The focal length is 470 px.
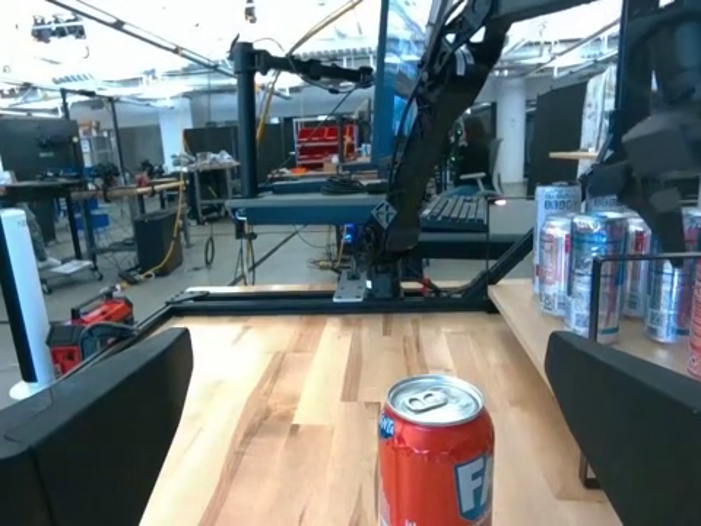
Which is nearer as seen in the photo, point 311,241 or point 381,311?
point 381,311

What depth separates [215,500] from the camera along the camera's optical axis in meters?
0.368

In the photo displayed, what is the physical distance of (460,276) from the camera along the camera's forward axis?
1.061 meters

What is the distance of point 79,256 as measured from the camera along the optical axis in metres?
4.464

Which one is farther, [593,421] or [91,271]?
[91,271]

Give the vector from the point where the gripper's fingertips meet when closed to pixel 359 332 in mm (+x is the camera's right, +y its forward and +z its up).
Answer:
(8, 593, -83)

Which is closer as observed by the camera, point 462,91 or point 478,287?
point 462,91

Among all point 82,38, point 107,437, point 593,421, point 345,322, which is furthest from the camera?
point 82,38

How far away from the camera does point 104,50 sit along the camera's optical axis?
4.811m

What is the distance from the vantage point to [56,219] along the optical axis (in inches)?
184.27

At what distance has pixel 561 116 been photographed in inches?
161.20

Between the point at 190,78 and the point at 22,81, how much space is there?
5.671ft

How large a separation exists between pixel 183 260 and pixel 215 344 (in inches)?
163.56

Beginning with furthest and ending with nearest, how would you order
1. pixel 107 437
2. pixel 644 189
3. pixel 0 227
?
pixel 0 227 > pixel 644 189 > pixel 107 437

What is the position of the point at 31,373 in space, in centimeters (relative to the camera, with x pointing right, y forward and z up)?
(-166.0, 235.5, -57.3)

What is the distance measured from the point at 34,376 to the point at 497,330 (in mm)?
2542

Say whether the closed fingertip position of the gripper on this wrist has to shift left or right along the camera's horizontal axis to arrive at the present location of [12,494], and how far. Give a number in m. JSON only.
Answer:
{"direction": "left", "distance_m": 0.044}

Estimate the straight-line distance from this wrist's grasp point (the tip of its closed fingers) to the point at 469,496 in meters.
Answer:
0.181

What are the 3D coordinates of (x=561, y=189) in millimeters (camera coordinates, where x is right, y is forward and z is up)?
(281, 643, 98)

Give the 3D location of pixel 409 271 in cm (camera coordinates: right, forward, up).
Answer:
(11.1, 90.8, -1.5)

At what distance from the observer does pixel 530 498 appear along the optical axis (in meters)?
0.358

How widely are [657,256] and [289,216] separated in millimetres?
902

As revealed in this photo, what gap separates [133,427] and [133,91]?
5.718m

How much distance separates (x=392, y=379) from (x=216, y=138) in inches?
194.16

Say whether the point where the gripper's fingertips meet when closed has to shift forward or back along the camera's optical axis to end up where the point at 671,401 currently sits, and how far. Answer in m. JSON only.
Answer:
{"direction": "back", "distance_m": 0.034}

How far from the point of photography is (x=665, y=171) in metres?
0.365

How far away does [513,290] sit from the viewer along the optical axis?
72.1 cm
